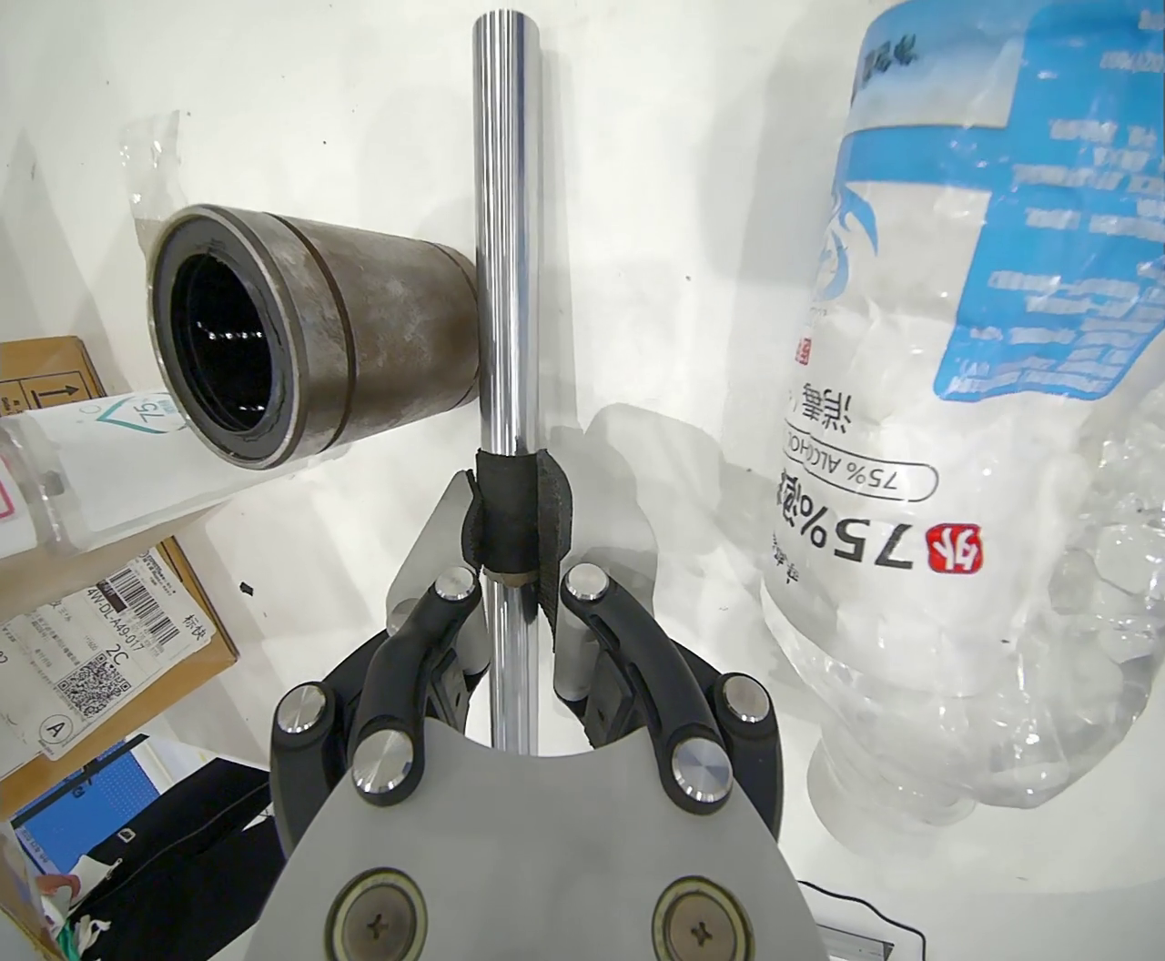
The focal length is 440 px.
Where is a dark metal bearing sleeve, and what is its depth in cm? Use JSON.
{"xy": [297, 338], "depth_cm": 8.0}
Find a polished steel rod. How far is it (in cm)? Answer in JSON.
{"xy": [507, 58], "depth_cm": 8.9}
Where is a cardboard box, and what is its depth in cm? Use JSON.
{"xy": [55, 361], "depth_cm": 25.4}
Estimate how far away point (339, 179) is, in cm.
14.1
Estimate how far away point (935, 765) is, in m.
0.067
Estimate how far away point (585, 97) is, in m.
0.102
